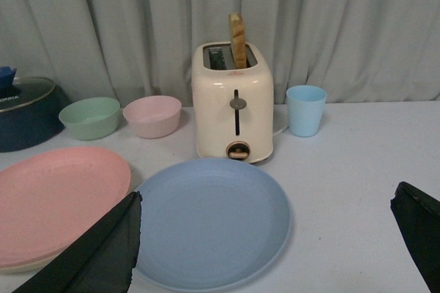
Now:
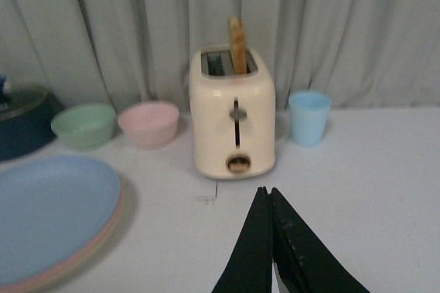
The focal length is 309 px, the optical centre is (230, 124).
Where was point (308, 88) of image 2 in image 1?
[306, 82]
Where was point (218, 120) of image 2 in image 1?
[219, 110]
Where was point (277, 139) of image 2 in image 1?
[275, 130]
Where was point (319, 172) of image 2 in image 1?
[315, 160]
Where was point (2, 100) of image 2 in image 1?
[12, 92]
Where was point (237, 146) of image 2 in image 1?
[237, 135]
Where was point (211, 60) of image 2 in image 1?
[212, 53]
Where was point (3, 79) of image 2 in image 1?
[13, 70]
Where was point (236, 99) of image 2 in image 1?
[236, 90]
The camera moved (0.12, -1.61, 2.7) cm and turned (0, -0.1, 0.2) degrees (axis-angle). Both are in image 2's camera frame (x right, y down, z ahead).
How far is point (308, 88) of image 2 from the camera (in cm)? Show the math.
In image 1: (306, 82)
Lens distortion: small
Corrected for the turn = (306, 82) rotated by (0, 0.1, -0.2) degrees = (306, 82)
Parallax in y = 82 - 88 = -6 px, too small to triangulate
Depth ≈ 65.1 cm
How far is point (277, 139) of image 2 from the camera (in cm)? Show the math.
In image 1: (275, 130)
Lens distortion: small
Corrected for the turn = (275, 130) rotated by (0, 0.1, -0.2) degrees = (276, 130)
Parallax in y = 130 - 139 = -9 px, too small to triangulate
Depth ≈ 59.9 cm
